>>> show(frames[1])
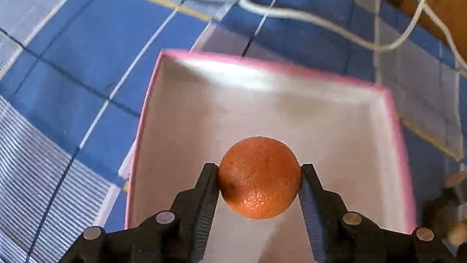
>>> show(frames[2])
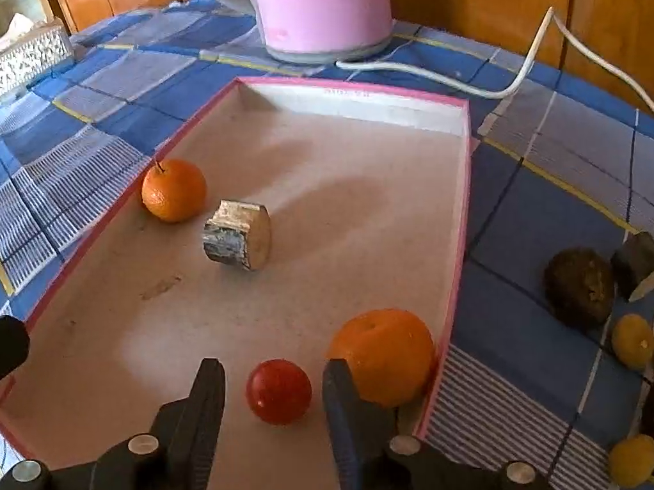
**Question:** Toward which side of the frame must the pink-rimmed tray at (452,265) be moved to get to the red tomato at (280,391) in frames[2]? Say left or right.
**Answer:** left

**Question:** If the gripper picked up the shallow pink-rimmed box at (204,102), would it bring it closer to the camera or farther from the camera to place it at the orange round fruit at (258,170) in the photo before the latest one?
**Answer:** closer

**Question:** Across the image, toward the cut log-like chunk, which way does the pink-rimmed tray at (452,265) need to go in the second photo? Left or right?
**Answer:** left

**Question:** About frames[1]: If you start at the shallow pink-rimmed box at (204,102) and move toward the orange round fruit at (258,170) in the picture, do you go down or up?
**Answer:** down

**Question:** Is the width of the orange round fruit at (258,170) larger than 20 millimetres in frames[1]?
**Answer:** yes

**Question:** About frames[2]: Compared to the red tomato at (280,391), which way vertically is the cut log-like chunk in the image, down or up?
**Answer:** up

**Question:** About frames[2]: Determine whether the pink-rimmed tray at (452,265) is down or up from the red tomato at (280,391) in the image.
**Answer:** up

